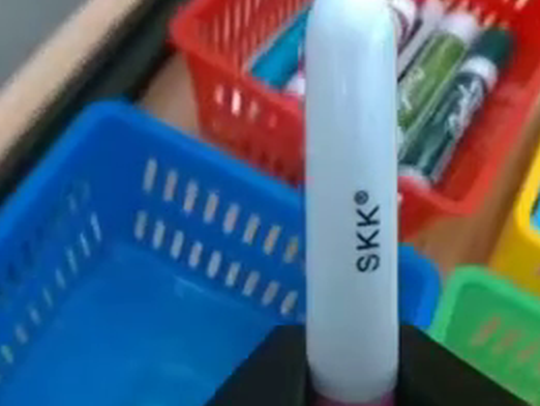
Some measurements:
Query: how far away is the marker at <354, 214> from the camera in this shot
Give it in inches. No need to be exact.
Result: 3 in
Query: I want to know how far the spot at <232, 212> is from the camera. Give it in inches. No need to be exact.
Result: 8 in
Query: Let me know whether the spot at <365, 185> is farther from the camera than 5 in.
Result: no
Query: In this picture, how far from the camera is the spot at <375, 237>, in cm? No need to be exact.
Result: 8 cm
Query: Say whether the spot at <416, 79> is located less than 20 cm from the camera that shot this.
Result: no
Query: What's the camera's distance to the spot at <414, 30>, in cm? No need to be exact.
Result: 29 cm
